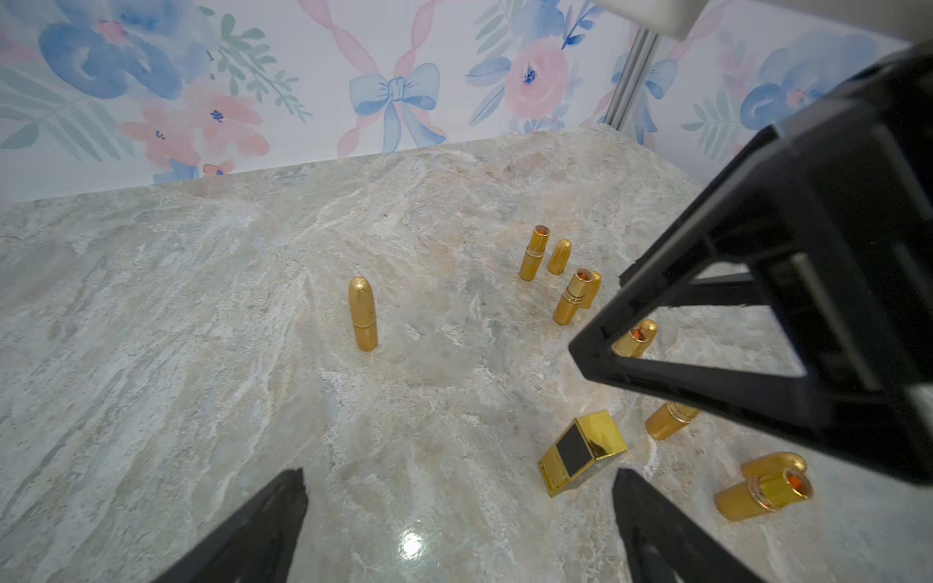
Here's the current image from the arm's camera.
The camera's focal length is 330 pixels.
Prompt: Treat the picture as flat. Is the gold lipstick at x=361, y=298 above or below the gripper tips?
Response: Above.

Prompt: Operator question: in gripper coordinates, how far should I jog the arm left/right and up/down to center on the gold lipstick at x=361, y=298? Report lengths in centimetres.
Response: Left: 7.3 centimetres, down: 2.3 centimetres.

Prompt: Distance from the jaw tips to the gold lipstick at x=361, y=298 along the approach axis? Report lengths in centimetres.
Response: 15.3 centimetres.

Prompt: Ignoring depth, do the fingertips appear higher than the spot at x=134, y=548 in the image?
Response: Yes.

